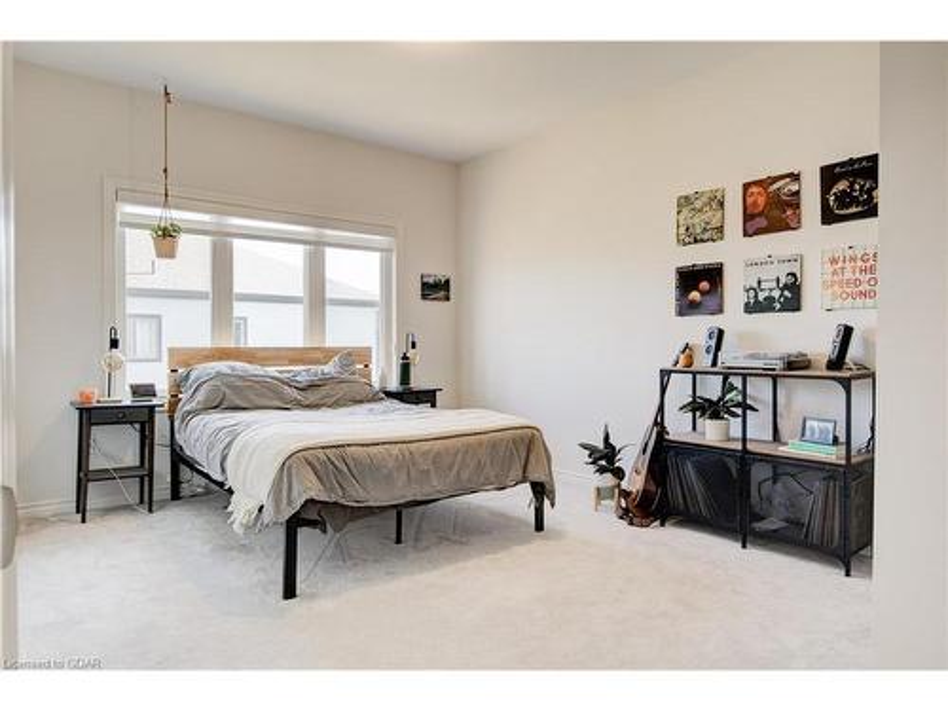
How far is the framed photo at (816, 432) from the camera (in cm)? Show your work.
Edges: (799, 437), (837, 437)
Real size ~ 19.5 cm
Apparent size = 837 - 799 = 38 px
Focal length ~ 610 px
Distance from the camera = focal length * real size / apparent size = 610 * 19.5 / 38 = 313.0 cm
